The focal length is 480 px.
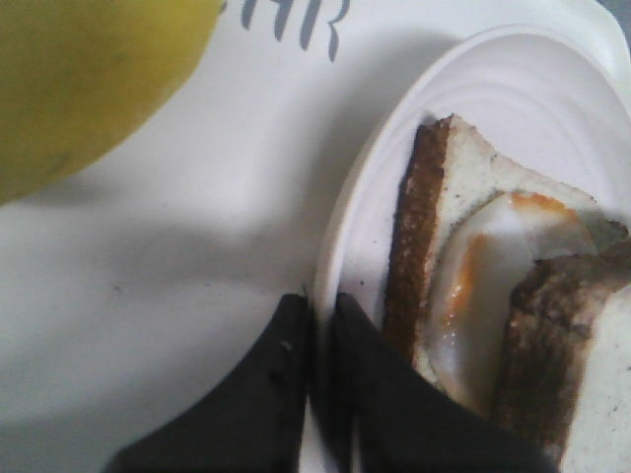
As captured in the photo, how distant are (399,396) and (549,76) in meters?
0.155

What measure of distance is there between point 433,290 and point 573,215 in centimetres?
6.0

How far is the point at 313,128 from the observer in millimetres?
152

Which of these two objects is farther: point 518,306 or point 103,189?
point 518,306

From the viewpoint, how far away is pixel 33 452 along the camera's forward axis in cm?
9.9

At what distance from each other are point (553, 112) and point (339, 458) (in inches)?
6.43

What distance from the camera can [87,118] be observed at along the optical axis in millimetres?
99

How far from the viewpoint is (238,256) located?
13.2cm

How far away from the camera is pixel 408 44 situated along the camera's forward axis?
185 mm

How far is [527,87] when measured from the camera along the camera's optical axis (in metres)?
0.186

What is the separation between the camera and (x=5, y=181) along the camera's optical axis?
0.095 meters

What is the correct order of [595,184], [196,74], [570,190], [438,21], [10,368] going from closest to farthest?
[10,368]
[196,74]
[570,190]
[438,21]
[595,184]

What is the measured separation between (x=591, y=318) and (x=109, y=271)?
4.79 inches

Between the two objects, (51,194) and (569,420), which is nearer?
(51,194)

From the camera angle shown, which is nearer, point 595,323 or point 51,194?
point 51,194

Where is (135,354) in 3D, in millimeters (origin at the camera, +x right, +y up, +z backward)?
(-42, -33, -114)

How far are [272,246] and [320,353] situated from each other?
0.122 ft

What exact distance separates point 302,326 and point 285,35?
0.293ft

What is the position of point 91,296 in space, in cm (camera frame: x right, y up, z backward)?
(-5.0, -1.8, -10.9)

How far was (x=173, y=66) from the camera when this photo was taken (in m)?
0.110

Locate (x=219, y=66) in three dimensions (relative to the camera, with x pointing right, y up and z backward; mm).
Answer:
(-27, 41, -133)

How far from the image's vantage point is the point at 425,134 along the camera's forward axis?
0.158 meters

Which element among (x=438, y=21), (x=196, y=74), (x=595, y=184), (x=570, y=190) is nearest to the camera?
(x=196, y=74)
